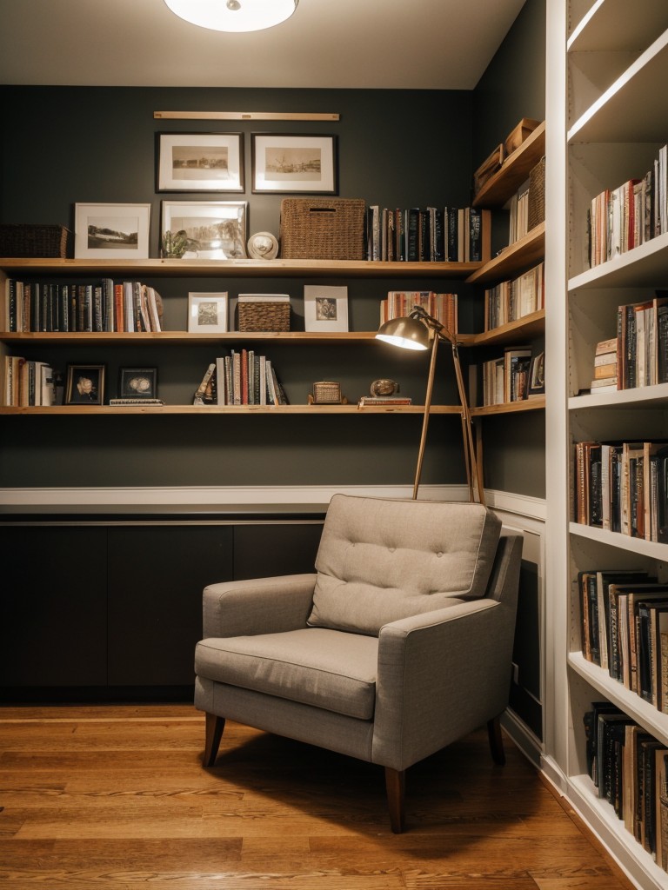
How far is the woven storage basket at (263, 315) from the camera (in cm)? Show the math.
Opposite edges: (235, 317), (291, 317)
Actual size: about 25.8 cm
Size in pixels = 291 - 235 = 56 px
Focal length: about 720 px
Depth = focal length * actual size / size in pixels = 720 * 25.8 / 56 = 331.7 cm
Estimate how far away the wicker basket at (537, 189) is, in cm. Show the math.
Opposite edges: (544, 157), (528, 231)
Actual size: about 26.4 cm
Size in pixels = sqrt((544 - 528)^2 + (231 - 157)^2) = 76 px
Depth = focal length * actual size / size in pixels = 720 * 26.4 / 76 = 250.1 cm
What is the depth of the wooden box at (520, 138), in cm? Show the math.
Opposite edges: (537, 120), (504, 156)
Actual size: about 17.9 cm
Size in pixels = sqrt((537 - 504)^2 + (156 - 120)^2) = 49 px
Depth = focal length * actual size / size in pixels = 720 * 17.9 / 49 = 263.0 cm
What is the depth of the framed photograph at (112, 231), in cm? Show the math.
Opposite edges: (73, 231), (149, 231)
Actual size: about 37.2 cm
Size in pixels = 149 - 73 = 76 px
Depth = focal length * actual size / size in pixels = 720 * 37.2 / 76 = 352.4 cm
